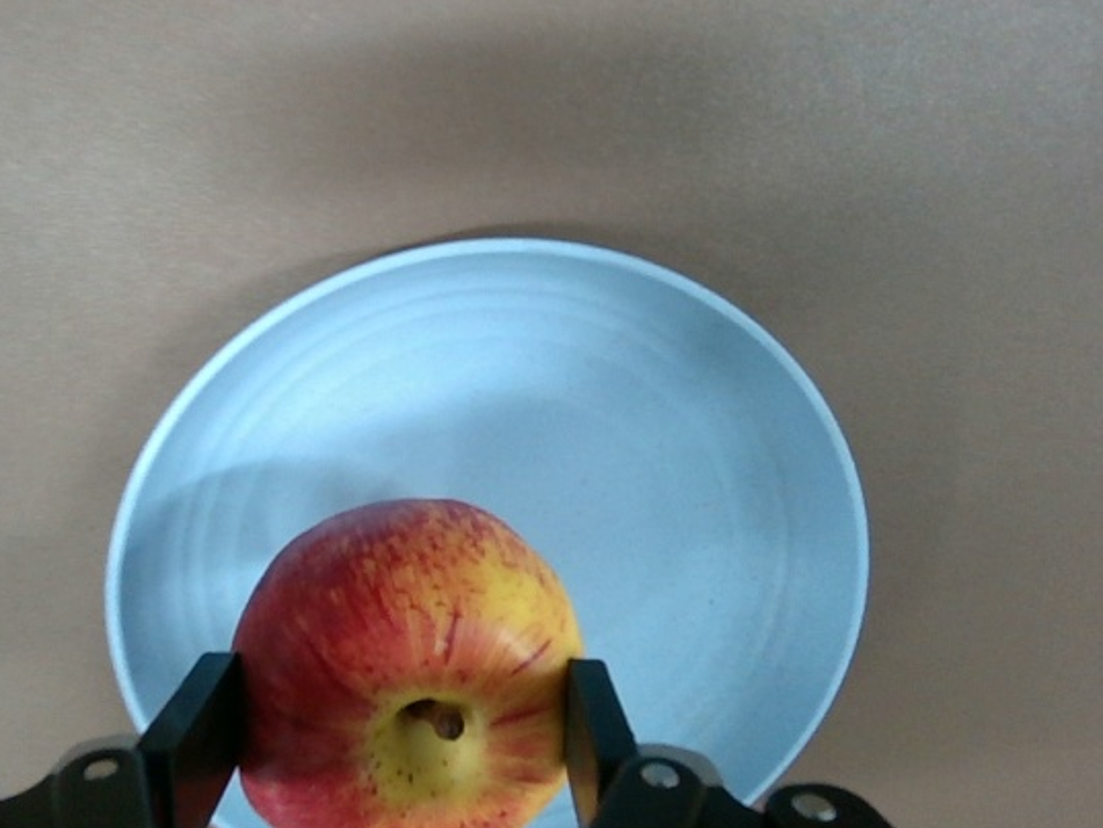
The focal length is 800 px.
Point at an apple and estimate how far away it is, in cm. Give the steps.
Location: (407, 644)
Edges: (245, 688), (563, 688)
Size in pixels = 563 - 245 = 318 px
Actual size ≈ 6.0 cm
Depth = focal length * actual size / size in pixels = 800 * 6.0 / 318 = 15.1 cm
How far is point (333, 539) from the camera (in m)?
0.155
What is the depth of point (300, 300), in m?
0.184
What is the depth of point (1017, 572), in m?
0.248
